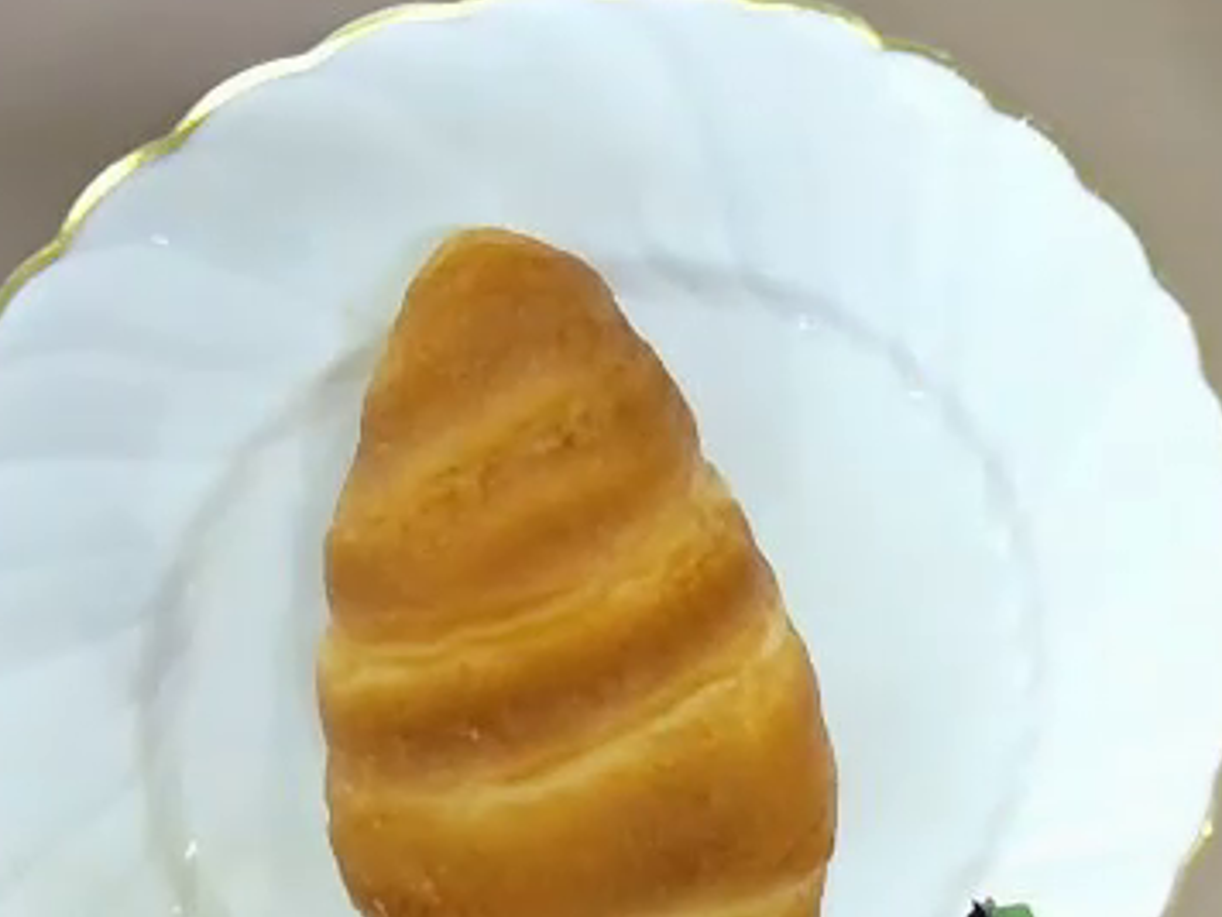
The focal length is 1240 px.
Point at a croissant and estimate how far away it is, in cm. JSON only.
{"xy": [578, 788], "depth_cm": 14.6}
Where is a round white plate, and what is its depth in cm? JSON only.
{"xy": [935, 365], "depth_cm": 17.3}
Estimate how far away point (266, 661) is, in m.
0.175
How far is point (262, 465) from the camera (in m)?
0.164
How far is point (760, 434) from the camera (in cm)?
17.5
